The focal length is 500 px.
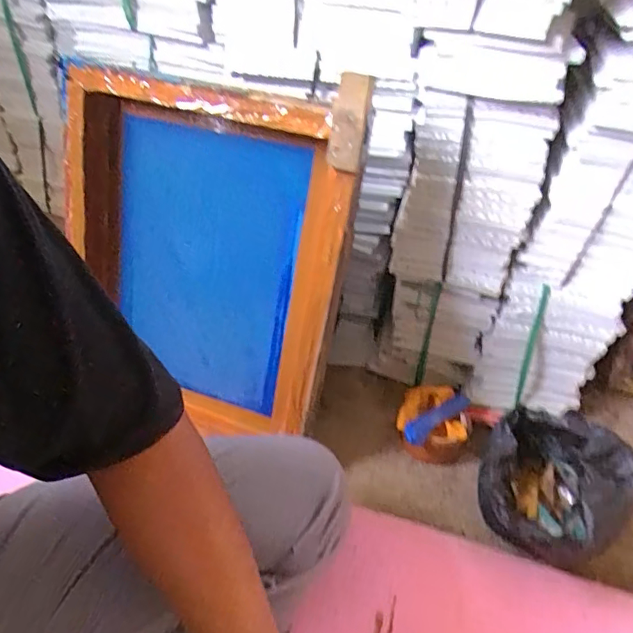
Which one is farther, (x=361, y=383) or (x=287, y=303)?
(x=361, y=383)

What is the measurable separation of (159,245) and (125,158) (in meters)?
0.117

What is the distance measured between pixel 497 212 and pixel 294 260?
25.9 cm

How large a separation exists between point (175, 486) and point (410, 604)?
0.357m

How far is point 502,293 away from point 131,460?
20.84 inches

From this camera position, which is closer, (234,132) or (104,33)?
(234,132)

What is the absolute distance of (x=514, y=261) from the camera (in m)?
0.662

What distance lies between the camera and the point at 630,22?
0.458 meters

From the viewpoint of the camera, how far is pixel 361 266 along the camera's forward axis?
82.4cm

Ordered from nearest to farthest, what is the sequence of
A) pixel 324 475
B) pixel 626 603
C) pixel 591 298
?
pixel 324 475 → pixel 626 603 → pixel 591 298

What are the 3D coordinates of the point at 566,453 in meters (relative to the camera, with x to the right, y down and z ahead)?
(0.314, 0.172, 0.632)

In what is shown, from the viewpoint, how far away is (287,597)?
18.37 inches

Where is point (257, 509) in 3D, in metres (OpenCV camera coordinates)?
(-0.057, 0.185, 0.485)

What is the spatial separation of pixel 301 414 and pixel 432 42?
45.9 cm

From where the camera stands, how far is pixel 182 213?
65.1cm

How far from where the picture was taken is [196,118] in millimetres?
559

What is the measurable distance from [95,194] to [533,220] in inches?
21.75

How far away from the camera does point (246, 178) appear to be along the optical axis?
1.926 ft

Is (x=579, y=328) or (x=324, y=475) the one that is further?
(x=579, y=328)

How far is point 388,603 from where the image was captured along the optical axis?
571mm

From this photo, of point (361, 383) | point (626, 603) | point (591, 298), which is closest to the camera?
point (626, 603)

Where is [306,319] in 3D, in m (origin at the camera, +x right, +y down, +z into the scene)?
(-0.012, 0.004, 0.640)

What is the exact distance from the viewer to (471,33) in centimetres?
50.6
